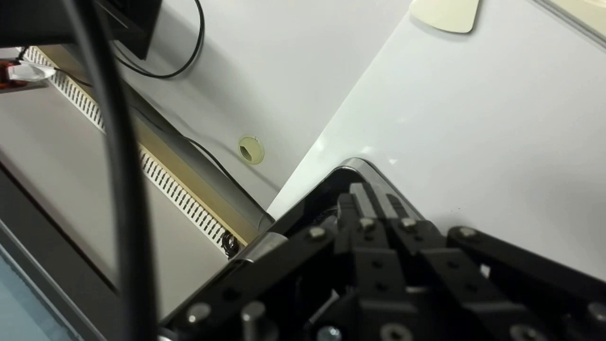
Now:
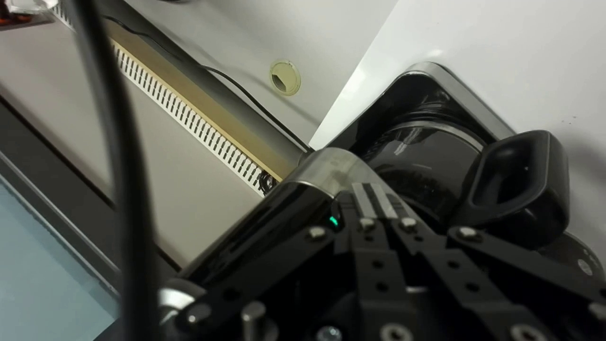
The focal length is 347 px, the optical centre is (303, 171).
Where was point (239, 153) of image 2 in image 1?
[206, 214]
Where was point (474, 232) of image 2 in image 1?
on the gripper
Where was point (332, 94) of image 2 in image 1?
[290, 166]
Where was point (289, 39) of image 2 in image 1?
[257, 120]
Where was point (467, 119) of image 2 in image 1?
hidden
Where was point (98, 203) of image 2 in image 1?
[74, 257]
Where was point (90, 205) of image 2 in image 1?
[67, 258]
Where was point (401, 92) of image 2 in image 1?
[337, 180]
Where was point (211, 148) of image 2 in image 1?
[181, 207]
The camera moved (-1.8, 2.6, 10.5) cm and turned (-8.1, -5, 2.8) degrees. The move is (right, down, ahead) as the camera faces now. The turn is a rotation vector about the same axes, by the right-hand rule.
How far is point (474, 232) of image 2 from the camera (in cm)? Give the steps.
Match in image 1: it moves with the camera, so can't triangulate
Depth ≈ 12.1 cm
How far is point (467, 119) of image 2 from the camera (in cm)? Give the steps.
Match in image 1: hidden, so can't triangulate
Depth ≈ 34.2 cm
